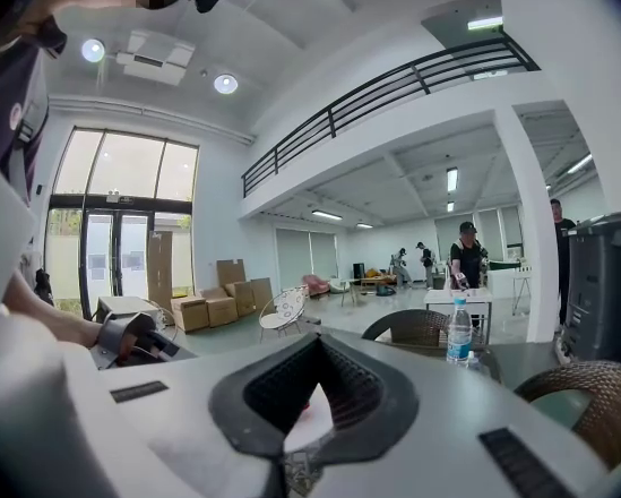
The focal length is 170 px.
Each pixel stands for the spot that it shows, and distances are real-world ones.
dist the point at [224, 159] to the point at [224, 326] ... 3.94 metres
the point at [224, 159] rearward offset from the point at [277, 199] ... 0.77 metres
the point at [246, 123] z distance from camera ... 4.14 metres
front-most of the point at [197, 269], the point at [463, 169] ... the point at [463, 169]
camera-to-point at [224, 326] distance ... 2.61 metres
